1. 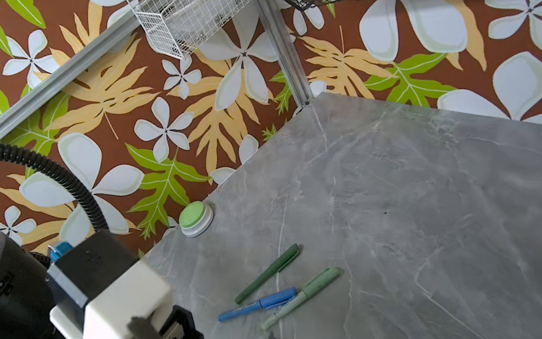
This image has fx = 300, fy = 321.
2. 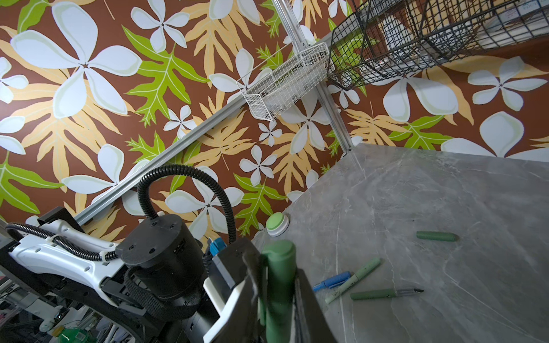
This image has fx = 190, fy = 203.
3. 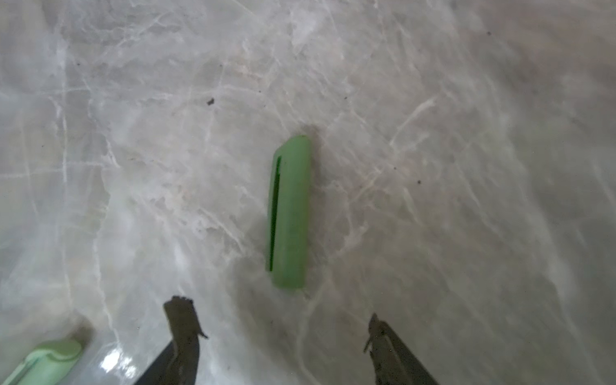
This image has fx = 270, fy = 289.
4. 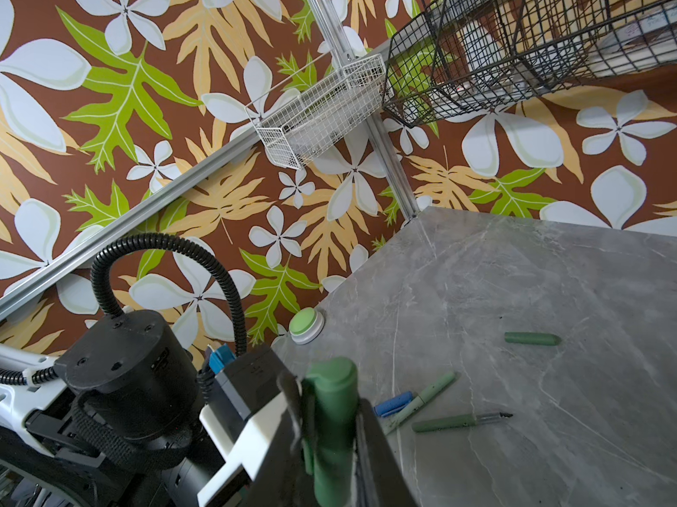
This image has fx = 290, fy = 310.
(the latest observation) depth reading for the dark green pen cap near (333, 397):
8.2 centimeters
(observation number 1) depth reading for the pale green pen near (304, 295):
45.5 centimeters
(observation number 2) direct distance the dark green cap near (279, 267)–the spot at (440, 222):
46.0 centimeters
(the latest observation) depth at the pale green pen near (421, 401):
42.2 centimeters
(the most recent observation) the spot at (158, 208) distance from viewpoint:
57.6 centimeters
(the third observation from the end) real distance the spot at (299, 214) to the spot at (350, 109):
41.6 centimeters
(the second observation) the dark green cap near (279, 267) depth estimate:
8.4 centimeters
